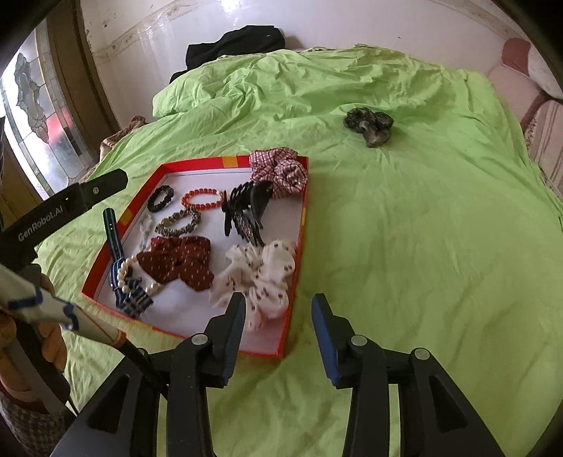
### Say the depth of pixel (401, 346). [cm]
Close to 15.0 centimeters.

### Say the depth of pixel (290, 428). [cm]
Close to 11.8 centimeters.

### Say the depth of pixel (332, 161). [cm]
Close to 32.0 centimeters.

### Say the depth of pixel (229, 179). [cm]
Close to 31.2 centimeters.

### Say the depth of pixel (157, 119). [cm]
Close to 56.0 centimeters.

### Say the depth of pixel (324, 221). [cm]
Close to 24.7 centimeters.

